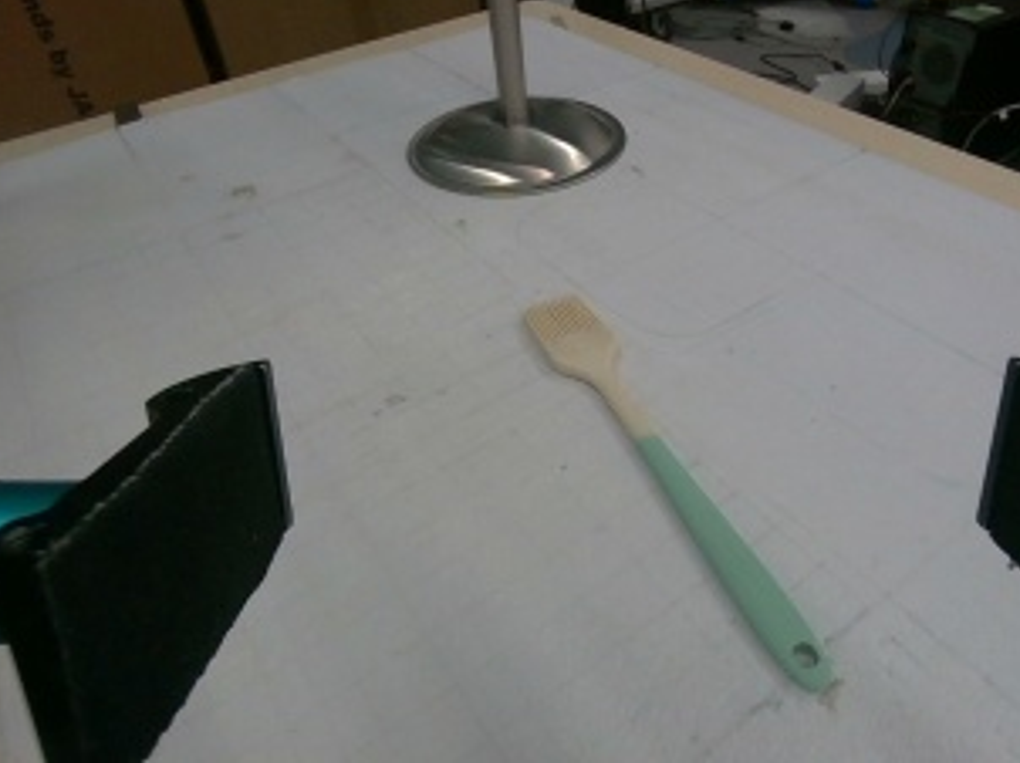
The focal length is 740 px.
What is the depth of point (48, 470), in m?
0.299
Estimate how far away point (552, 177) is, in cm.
45.6
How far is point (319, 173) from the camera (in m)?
0.487
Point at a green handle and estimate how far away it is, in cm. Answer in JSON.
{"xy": [771, 612], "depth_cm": 22.9}
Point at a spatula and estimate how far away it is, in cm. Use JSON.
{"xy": [575, 339], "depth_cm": 33.2}
